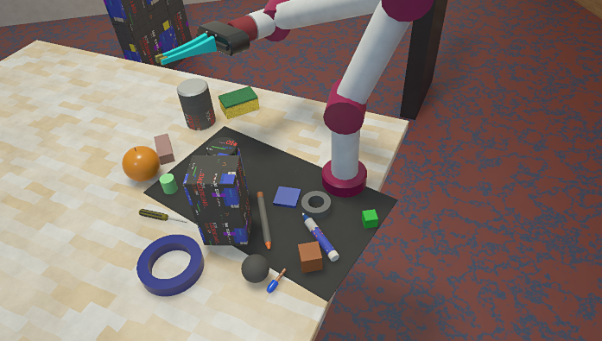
Looking at this photo, would you say the tile @ (x=287, y=197) is nearer to the camera than the sponge @ (x=238, y=102)? Answer yes or no. Yes.
Tell me how far into the scene the marker @ (x=320, y=238) sits, measured from the camera. (Unit: inches) Reply in plain English. The marker @ (x=320, y=238) is at a depth of 30.7 in.
how far away is pixel (x=150, y=128) from the camera in this shot
(Unit: inches) Reply in plain English. From the lens, pixel (x=150, y=128) is about 42.3 in away.
Depth estimate for pixel (x=100, y=231), please. (Unit: inches) Reply in plain English. The depth of pixel (x=100, y=231) is 33.1 in.
Work out which of pixel (x=437, y=10) and pixel (x=231, y=217) is closer to the camera. Reply in plain English. Measured from the camera, the closer of pixel (x=437, y=10) and pixel (x=231, y=217) is pixel (x=231, y=217).
depth from camera for pixel (x=227, y=27)
(Unit: inches) Reply in plain English. Relative to the camera, pixel (x=227, y=27) sits at a depth of 33.0 in.
What is the distance between the camera and pixel (x=250, y=188)? (Unit: inches) Reply in plain English. The distance between the camera and pixel (x=250, y=188) comes out to 35.5 in.
